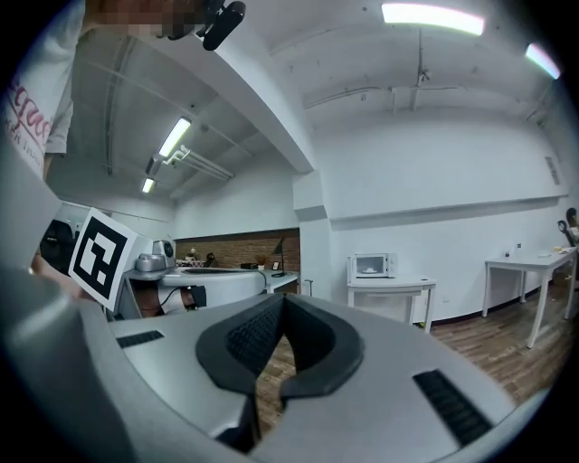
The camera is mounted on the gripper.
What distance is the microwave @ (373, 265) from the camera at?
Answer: Looks like 1.30 meters.
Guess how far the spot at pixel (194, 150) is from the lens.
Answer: Estimated at 2.54 meters.
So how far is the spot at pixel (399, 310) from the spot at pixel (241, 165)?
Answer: I'd say 3.84 meters.
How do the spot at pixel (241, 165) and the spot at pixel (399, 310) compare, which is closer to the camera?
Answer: The spot at pixel (399, 310) is nearer the lens.
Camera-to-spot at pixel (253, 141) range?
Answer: Its depth is about 2.37 meters.
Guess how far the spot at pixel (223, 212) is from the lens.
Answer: 2.93 meters.
